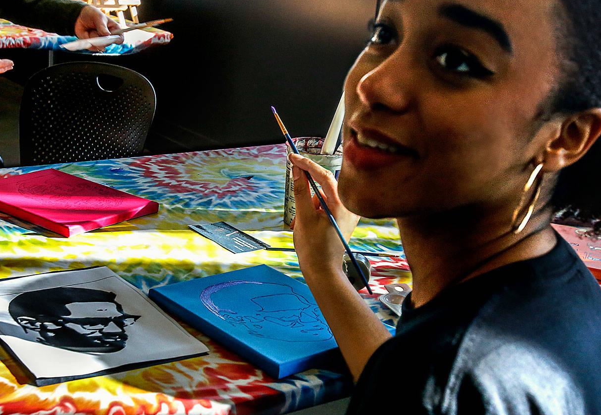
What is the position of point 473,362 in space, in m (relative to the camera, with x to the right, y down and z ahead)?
(0.13, 0.12, 0.62)

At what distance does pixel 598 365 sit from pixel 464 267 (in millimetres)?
161

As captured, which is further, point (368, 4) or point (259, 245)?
point (368, 4)

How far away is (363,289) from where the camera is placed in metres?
1.35

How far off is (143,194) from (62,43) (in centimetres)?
241

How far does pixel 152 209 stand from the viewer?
1.60 metres

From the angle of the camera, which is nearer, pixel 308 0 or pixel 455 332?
pixel 455 332

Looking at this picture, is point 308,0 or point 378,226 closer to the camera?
point 378,226

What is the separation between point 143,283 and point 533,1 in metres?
0.77

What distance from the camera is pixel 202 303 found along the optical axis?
118 cm

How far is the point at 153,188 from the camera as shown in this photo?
1.76m

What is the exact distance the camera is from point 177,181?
184 cm

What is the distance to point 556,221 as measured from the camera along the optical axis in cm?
174

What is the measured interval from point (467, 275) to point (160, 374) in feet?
1.37

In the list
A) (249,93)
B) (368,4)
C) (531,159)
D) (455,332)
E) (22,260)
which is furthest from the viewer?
(249,93)

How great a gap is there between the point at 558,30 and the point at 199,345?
61 centimetres

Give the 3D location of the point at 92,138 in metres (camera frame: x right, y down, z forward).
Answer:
(-0.60, -0.20, 2.33)

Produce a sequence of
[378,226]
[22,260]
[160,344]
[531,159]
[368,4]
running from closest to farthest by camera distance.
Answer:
1. [531,159]
2. [160,344]
3. [22,260]
4. [378,226]
5. [368,4]

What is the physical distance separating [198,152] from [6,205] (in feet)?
2.28

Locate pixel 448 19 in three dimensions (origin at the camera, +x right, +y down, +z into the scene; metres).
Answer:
(0.13, -0.16, 0.73)

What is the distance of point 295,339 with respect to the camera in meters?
1.11

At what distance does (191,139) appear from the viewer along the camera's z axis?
17.1ft

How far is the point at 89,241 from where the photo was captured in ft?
4.65
